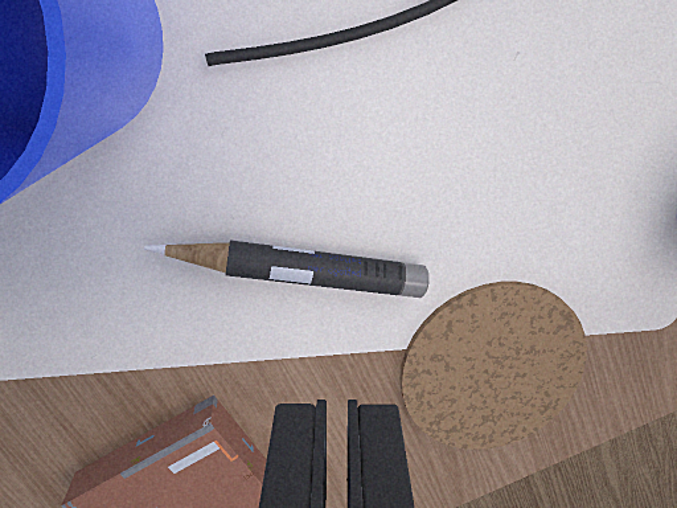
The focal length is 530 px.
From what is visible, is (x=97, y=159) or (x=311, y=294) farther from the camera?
(x=311, y=294)

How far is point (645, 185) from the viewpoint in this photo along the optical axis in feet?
0.81

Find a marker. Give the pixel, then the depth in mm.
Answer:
(303, 266), 221 mm

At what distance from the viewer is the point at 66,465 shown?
0.844ft

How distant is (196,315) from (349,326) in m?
0.07

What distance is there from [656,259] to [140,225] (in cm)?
24.2

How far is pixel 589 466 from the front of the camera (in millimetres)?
1412

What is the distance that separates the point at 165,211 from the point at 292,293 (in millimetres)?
65

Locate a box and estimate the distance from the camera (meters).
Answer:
(176,467), 0.240 meters

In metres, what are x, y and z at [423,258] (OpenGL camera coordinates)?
(0.039, -0.002, -0.244)

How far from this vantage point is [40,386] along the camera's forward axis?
24.0 centimetres

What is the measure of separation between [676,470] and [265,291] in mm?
1661

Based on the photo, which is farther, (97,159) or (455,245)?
(455,245)

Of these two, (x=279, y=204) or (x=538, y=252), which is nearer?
(x=279, y=204)

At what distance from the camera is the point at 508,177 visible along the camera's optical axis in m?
0.23

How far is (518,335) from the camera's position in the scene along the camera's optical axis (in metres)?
0.26

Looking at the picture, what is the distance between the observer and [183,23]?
0.640ft

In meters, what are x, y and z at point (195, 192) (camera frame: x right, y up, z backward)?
(-0.059, 0.025, -0.218)

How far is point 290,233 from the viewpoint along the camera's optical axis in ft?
0.76

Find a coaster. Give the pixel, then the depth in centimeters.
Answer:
(493, 365), 26.6 centimeters
